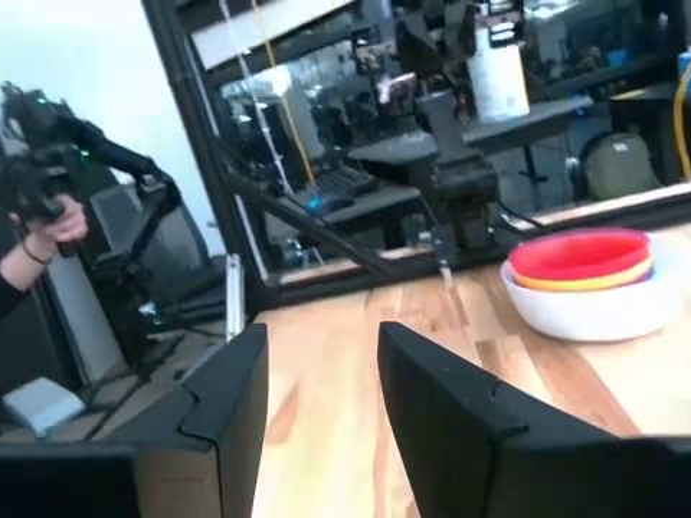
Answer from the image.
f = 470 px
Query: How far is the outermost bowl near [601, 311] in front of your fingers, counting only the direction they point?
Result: The outermost bowl near [601, 311]: 10.7 inches.
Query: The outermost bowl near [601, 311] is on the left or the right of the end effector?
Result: I'd say right.
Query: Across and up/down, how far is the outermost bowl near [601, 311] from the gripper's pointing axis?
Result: Move 10.5 inches to the right and 5.1 inches down.
